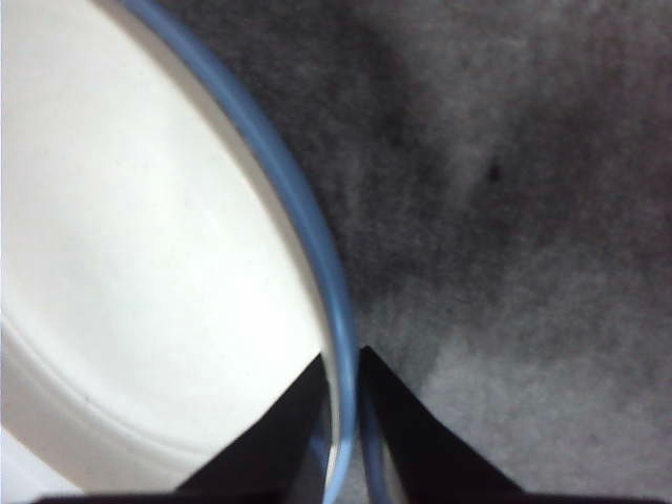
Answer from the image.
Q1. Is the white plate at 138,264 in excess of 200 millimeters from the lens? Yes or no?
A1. no

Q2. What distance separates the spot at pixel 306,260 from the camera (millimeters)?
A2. 104 millimeters

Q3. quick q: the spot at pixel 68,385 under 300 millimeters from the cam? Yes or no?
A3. yes

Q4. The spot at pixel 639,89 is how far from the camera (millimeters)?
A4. 88 millimeters

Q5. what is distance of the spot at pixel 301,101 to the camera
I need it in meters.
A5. 0.121 meters

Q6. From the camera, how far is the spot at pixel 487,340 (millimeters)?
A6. 122 millimeters

